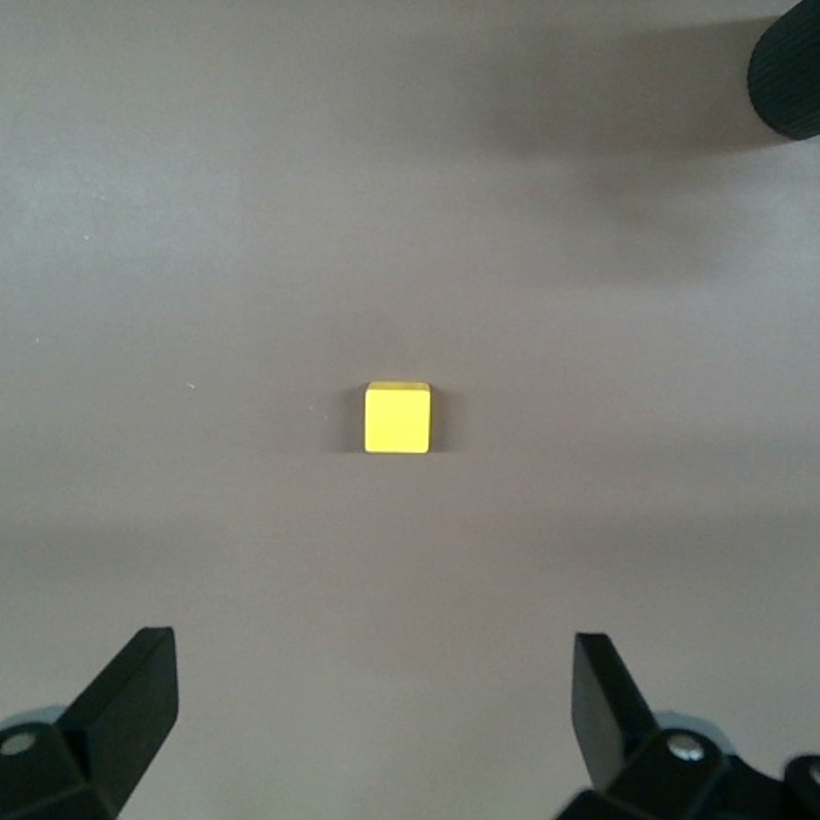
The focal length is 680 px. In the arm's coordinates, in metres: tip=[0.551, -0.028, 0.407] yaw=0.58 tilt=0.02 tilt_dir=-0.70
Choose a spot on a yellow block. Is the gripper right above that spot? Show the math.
Yellow block: at (397, 418)
Where the gripper would land: (404, 418)
Error right in the image ≈ -0.006 m
Error up in the image ≈ -0.001 m
Image right, in the arm's axes = (cos(yaw), sin(yaw)) = (cos(0.58), sin(0.58)) = (0.836, 0.548)
Image up, in the arm's axes = (-sin(yaw), cos(yaw)) = (-0.548, 0.836)
Move = error right × image right + error up × image up = -0.006 × (0.836, 0.548) + (-0.001) × (-0.548, 0.836) = (-0.004, -0.004) m
Goal = tip + move = (0.551, -0.028) + (-0.004, -0.004) = (0.547, -0.032) m
Distance to move = √((-0.004)² + (-0.004)²) = 0.006 m
Lined up (within 0.02 m)? 0.006 < 0.02, so yes
